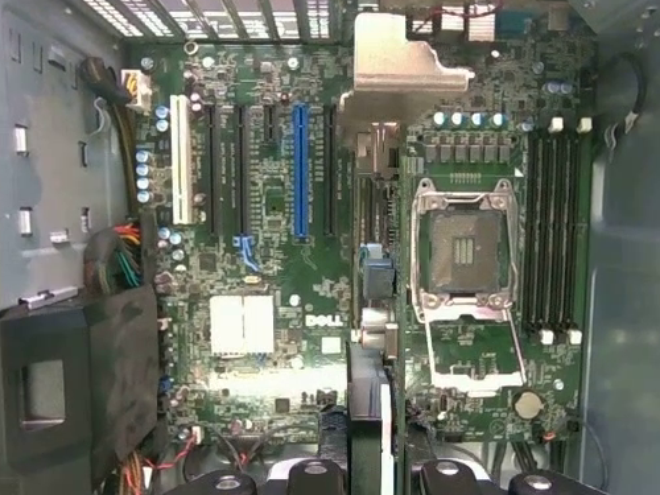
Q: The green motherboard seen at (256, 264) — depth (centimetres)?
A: approx. 36.9 cm
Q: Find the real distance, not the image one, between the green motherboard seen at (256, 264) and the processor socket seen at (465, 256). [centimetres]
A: approx. 14.8 cm
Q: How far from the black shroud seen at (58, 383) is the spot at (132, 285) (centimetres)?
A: approx. 10.4 cm
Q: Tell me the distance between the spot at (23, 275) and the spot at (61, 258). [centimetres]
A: approx. 3.6 cm
